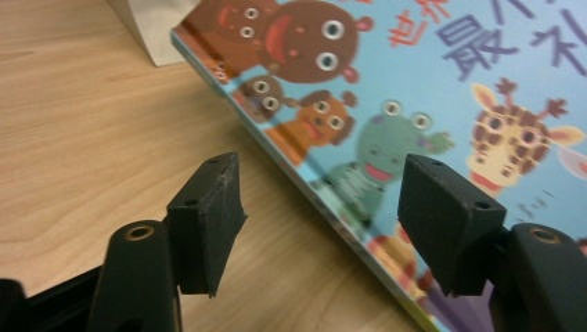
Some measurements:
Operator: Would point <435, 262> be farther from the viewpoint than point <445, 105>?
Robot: no
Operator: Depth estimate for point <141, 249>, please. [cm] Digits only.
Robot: 6.1
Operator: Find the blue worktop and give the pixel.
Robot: blue worktop not found
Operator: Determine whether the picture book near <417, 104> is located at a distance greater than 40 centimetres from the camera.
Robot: no
